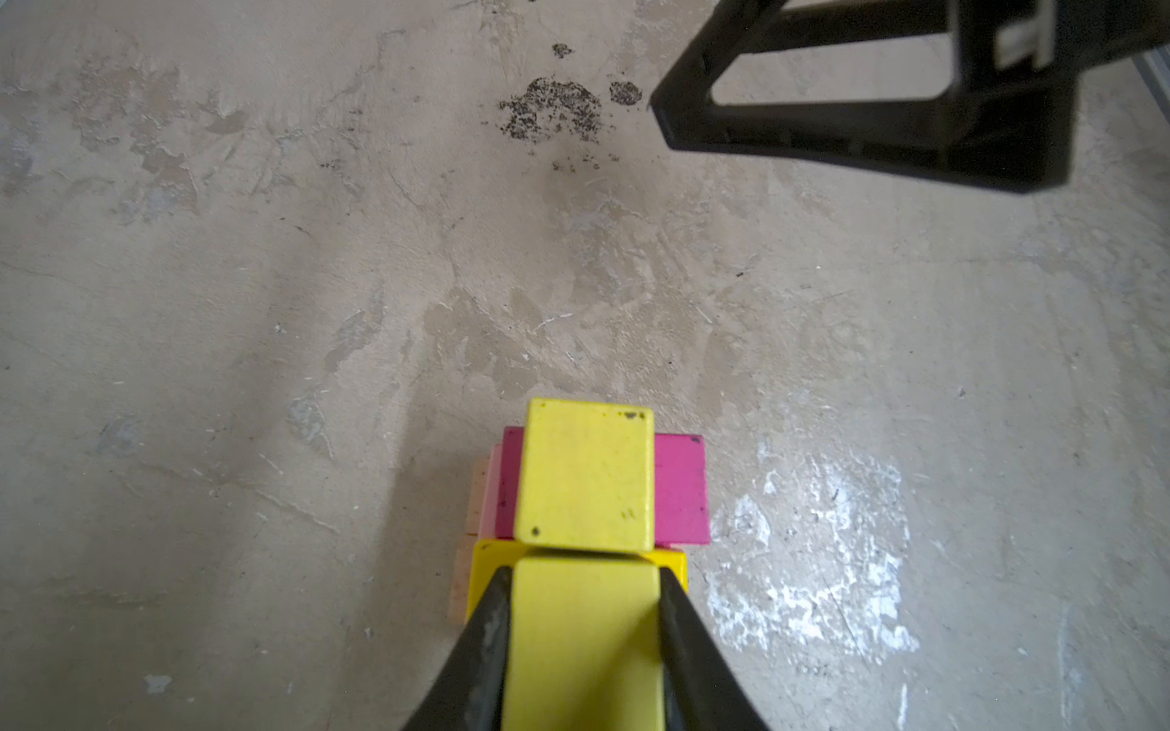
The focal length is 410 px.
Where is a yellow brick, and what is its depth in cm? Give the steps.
Location: (587, 465)
Edges: (521, 471), (653, 481)
Span in pixels = √((653 − 521)² + (481 − 471)²) = 132 px
Physical span ≈ 2.9 cm
Depth = focal length × physical span ÷ span in pixels = 410 × 2.9 ÷ 132 = 9.0 cm
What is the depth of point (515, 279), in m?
0.190
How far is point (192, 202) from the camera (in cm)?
19.8
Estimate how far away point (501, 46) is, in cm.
24.4
